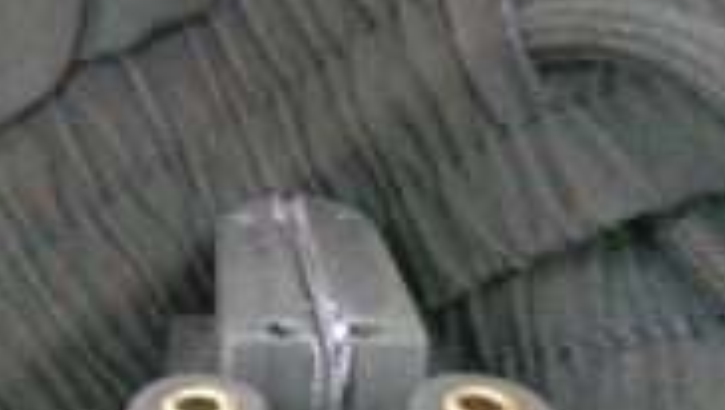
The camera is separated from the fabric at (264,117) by 10.2 centimeters.
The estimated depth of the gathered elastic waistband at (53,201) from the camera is 10.0 centimeters.
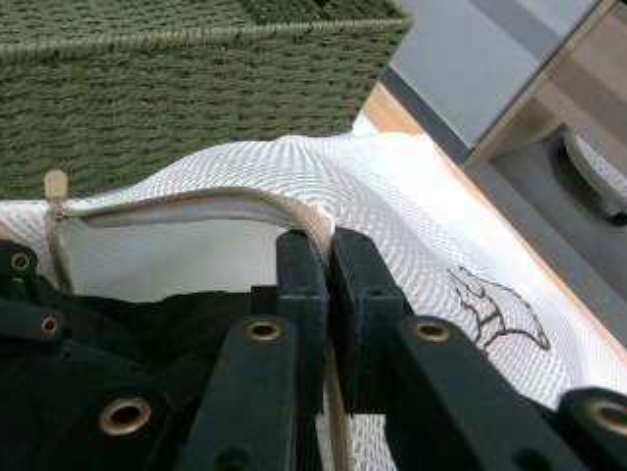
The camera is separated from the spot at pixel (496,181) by 155.0 centimeters.
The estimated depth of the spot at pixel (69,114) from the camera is 23.0 centimeters.
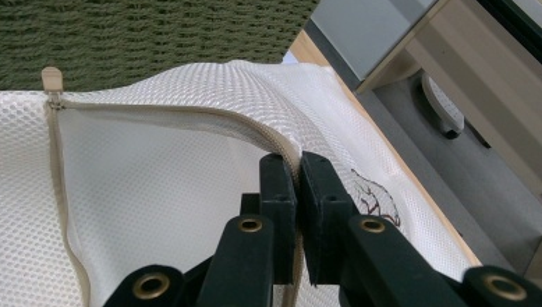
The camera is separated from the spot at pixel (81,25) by 21.8 centimeters.
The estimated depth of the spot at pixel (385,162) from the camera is 40.4 centimeters.
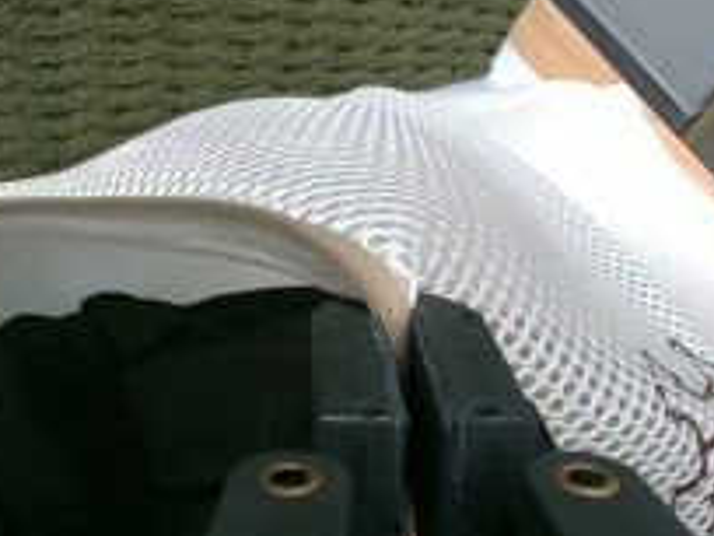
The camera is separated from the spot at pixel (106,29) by 25.5 centimeters.
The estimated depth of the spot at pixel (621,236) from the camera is 36.8 centimeters.
